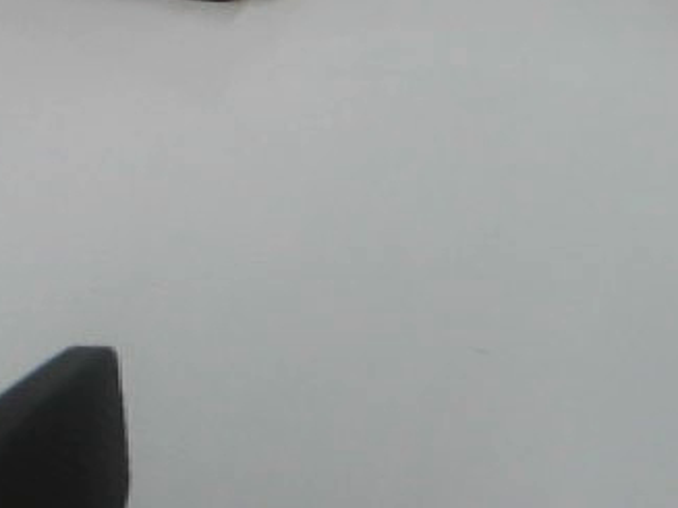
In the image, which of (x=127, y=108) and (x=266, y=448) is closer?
(x=266, y=448)

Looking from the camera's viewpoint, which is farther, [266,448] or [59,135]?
[59,135]

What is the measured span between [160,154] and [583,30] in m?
0.201

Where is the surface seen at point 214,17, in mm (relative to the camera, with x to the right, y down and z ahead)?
(-60, -114, 501)

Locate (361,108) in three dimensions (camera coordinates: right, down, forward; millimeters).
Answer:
(10, -64, 460)

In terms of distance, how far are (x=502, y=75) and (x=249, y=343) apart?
167mm

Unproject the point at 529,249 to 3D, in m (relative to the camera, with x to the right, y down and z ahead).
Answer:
(0.076, -0.001, 0.411)

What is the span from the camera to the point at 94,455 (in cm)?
11.7

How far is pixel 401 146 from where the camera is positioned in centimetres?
44.7

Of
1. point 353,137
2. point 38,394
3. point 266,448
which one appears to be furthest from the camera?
point 353,137

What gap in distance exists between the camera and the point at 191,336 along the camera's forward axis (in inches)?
16.06

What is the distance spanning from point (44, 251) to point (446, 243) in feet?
0.527

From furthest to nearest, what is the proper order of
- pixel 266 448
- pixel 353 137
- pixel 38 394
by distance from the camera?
pixel 353 137, pixel 266 448, pixel 38 394

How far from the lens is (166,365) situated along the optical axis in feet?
1.319

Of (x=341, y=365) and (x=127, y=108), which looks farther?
(x=127, y=108)

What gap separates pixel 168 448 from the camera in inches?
15.14

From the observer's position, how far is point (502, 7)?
0.485 m

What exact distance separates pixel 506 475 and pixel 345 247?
11.2cm

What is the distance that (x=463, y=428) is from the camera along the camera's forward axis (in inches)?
14.76

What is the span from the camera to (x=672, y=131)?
435 mm

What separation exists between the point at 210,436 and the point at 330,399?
4.3 centimetres

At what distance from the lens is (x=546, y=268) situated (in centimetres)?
40.6

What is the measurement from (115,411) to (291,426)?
26.4 cm
